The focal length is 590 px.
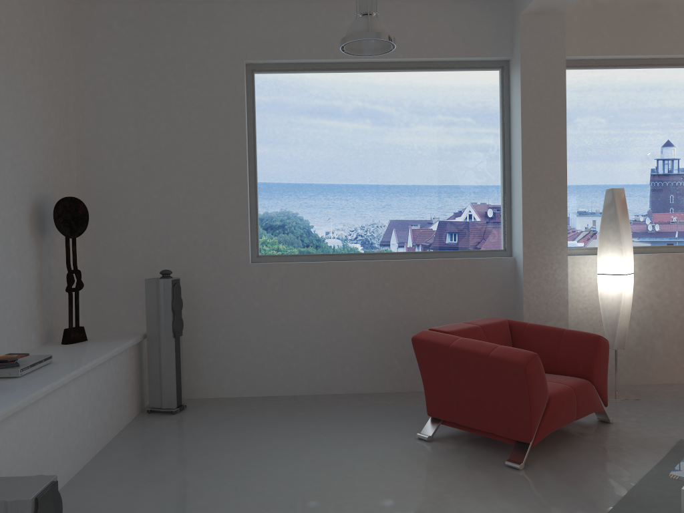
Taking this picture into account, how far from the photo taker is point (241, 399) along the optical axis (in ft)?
17.3

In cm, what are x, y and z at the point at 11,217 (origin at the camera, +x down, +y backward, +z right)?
(-27, -410, -229)

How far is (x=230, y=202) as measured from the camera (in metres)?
5.28

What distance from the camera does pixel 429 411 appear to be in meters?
4.18

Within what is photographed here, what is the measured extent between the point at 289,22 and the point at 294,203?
1.60 meters

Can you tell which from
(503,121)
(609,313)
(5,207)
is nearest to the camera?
(5,207)

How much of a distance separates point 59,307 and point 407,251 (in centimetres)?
301

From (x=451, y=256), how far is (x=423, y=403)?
1.36 meters

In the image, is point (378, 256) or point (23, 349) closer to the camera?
point (23, 349)

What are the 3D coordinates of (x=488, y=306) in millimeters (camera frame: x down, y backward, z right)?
(458, -5385, 1333)

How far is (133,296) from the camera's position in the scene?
528cm

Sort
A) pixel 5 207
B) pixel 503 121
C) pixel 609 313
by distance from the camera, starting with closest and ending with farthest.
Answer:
pixel 5 207 → pixel 609 313 → pixel 503 121

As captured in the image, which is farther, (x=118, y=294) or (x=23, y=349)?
(x=118, y=294)

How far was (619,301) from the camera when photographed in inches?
195

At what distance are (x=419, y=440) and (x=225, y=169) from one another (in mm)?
2831

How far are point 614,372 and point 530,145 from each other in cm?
209

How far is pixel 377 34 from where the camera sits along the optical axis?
12.7 feet

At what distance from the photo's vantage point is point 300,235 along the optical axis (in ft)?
17.8

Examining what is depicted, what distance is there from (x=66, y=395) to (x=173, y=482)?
32.5 inches

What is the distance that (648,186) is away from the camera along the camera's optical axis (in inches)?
218

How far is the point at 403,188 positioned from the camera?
5455mm

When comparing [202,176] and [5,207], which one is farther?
[202,176]

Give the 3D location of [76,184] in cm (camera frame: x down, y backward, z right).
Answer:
(-63, -522, -234)
